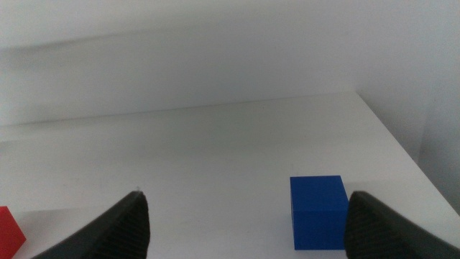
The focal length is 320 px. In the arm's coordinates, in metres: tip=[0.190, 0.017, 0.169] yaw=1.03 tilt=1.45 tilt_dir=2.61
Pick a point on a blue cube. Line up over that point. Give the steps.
Blue cube: at (319, 211)
Where the gripper would land: below the image
Offset right in the image ≈ 0.063 m
Offset up in the image ≈ 0.131 m
Image right, in the arm's axes = (cos(yaw), sin(yaw)) = (cos(1.03), sin(1.03)) = (0.515, 0.857)
Image up, in the arm's axes = (-sin(yaw), cos(yaw)) = (-0.857, 0.515)
Move = offset right * image right + offset up * image up = 0.063 * (0.515, 0.857) + 0.131 * (-0.857, 0.515) = (-0.080, 0.121) m
New position = tip + move = (0.190, 0.017) + (-0.080, 0.121) = (0.110, 0.138) m
Length of the move = sqrt((-0.080)^2 + 0.121^2) = 0.145 m
Lined up before moving (within 0.02 m)? 0.145 >= 0.02, so no
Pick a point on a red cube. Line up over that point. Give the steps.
Red cube: at (8, 229)
Where the gripper would land: below the image
Offset right in the image ≈ -0.253 m
Offset up in the image ≈ 0.164 m
Image right, in the arm's axes = (cos(yaw), sin(yaw)) = (cos(1.03), sin(1.03)) = (0.515, 0.857)
Image up, in the arm's axes = (-sin(yaw), cos(yaw)) = (-0.857, 0.515)
Move = offset right * image right + offset up * image up = -0.253 * (0.515, 0.857) + 0.164 * (-0.857, 0.515) = (-0.271, -0.132) m
New position = tip + move = (0.190, 0.017) + (-0.271, -0.132) = (-0.081, -0.115) m
Length of the move = sqrt((-0.271)^2 + (-0.132)^2) = 0.301 m
Lined up before moving (within 0.02 m)? 0.301 >= 0.02, so no
